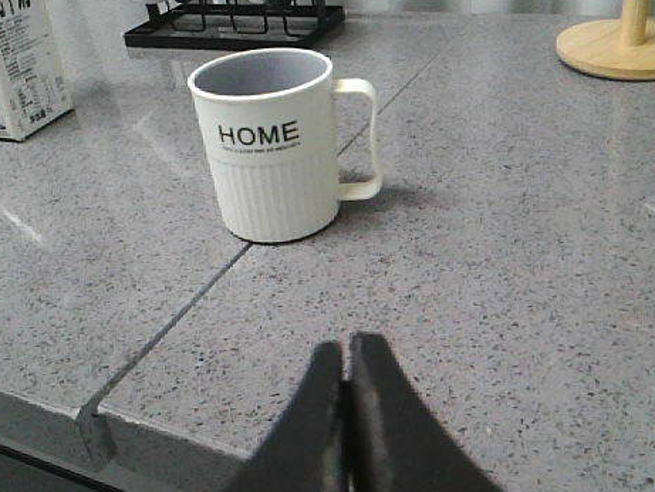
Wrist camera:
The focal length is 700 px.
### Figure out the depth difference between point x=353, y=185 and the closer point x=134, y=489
Roughly 4 inches

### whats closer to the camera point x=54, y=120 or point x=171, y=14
Point x=54, y=120

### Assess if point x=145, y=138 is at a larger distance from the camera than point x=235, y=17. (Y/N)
N

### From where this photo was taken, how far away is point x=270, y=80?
Roughly 17 inches

